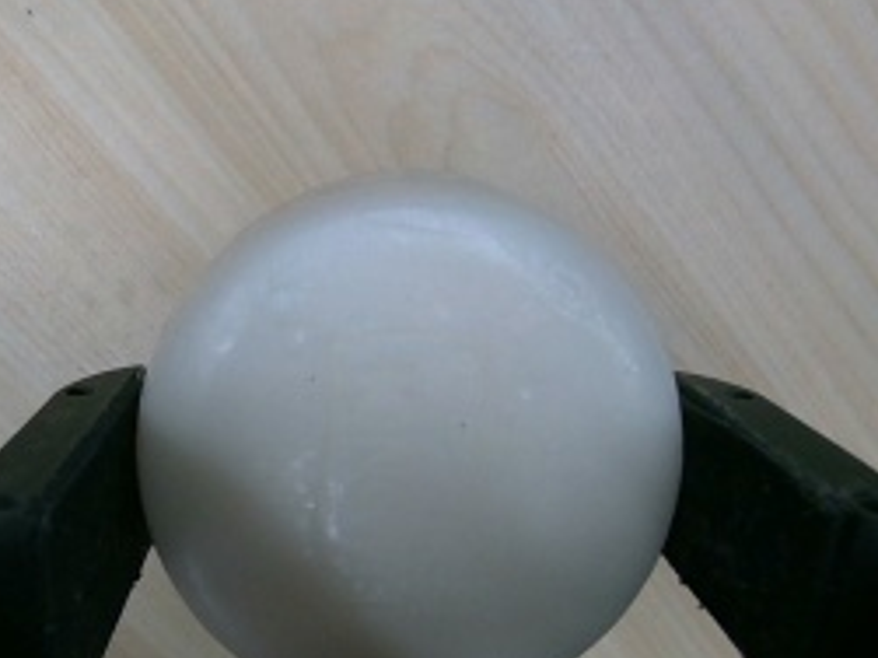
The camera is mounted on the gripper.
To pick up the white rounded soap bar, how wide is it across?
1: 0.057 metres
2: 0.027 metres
1: 0.057 metres
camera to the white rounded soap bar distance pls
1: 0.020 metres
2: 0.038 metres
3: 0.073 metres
3: 0.073 metres
